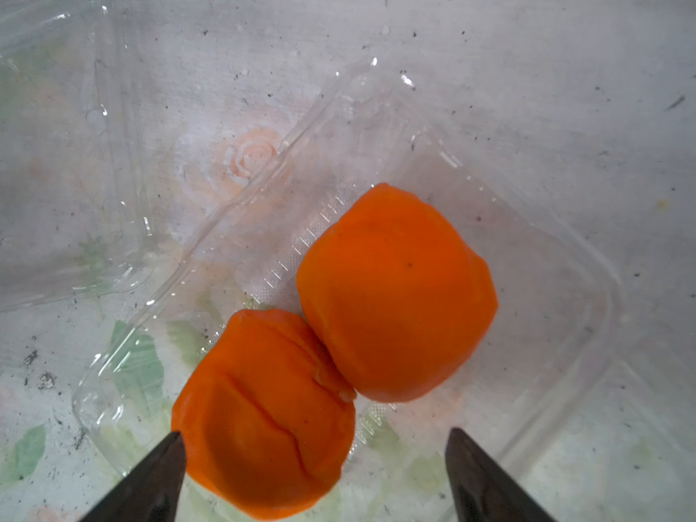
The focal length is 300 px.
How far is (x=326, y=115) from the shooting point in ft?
0.574

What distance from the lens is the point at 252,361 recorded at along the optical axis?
116 millimetres

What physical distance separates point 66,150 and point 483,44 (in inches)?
9.85

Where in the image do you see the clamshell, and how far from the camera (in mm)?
[582,288], 173 mm

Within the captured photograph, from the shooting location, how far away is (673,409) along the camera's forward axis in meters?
0.170

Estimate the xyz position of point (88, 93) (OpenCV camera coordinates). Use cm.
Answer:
(-15.9, -9.5, 17.0)

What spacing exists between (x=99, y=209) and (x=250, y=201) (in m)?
0.091

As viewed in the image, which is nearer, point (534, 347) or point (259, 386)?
point (259, 386)

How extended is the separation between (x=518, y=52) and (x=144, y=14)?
220 millimetres

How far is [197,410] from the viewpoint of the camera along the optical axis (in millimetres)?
108

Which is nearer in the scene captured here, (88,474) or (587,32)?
(88,474)

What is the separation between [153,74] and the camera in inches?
6.78

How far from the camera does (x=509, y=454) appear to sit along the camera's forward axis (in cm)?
16.4

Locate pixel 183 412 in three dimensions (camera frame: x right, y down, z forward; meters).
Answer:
(-0.065, 0.056, 0.110)

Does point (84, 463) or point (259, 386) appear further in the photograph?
point (84, 463)

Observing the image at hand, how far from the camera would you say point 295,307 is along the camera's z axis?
16.5cm

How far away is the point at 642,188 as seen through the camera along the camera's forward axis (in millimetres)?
179

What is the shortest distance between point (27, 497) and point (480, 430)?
10.04 inches
